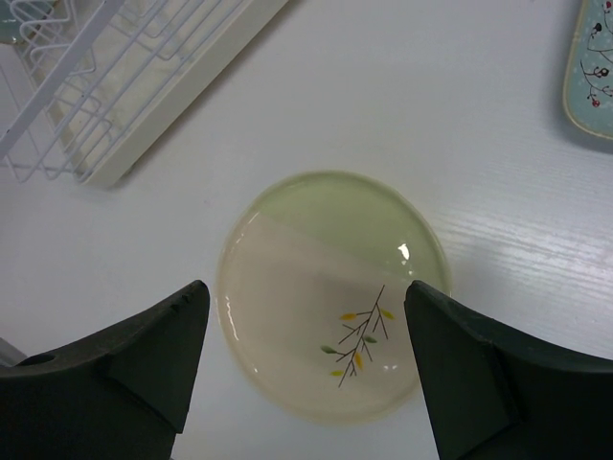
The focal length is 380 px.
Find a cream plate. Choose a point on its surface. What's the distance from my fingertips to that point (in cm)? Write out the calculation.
Where the fingertips would meet: at (306, 291), depth ≈ 14.9 cm
Cream plate: at (322, 258), depth ≈ 32.7 cm
Ahead = object depth - fingertip depth = 32.7 - 14.9 = 17.8 cm
Right of the fingertips ≈ 1.2 cm
Down from the fingertips ≈ -0.1 cm
Distance = sqrt(ahead^2 + right^2 + down^2) = sqrt(17.8^2 + 1.2^2 + (-0.1)^2) = 17.8 cm
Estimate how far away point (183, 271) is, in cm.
38.6
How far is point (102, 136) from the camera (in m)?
0.42
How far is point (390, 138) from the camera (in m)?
0.31
